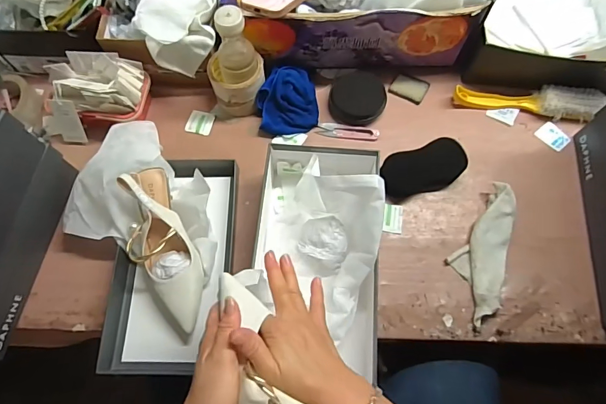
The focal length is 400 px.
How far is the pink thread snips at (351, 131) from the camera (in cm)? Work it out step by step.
Opposite edges: (315, 128), (379, 136)
Physical size across the line of sight: about 10.8 cm
Size in pixels = sqrt((379 - 315)^2 + (136 - 128)^2) = 64 px
Distance from the camera = focal length * physical size / size in pixels = 400 * 10.8 / 64 = 67.5 cm
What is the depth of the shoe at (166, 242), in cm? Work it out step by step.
Opposite edges: (122, 175), (191, 334)
Physical size across the line of sight: about 24.1 cm
Size in pixels = sqrt((191 - 122)^2 + (334 - 175)^2) = 173 px
Distance from the camera = focal length * physical size / size in pixels = 400 * 24.1 / 173 = 55.7 cm
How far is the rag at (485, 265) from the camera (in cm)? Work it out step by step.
Opposite edges: (497, 183), (473, 330)
Physical size across the line of sight: about 21.1 cm
Size in pixels = sqrt((497 - 473)^2 + (330 - 183)^2) = 149 px
Distance from the camera = focal length * physical size / size in pixels = 400 * 21.1 / 149 = 56.6 cm
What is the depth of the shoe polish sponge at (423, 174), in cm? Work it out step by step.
Opposite edges: (383, 183), (467, 155)
Physical size across the line of sight: about 13.6 cm
Size in pixels = sqrt((467 - 383)^2 + (183 - 155)^2) = 89 px
Distance from the camera = focal length * physical size / size in pixels = 400 * 13.6 / 89 = 61.1 cm
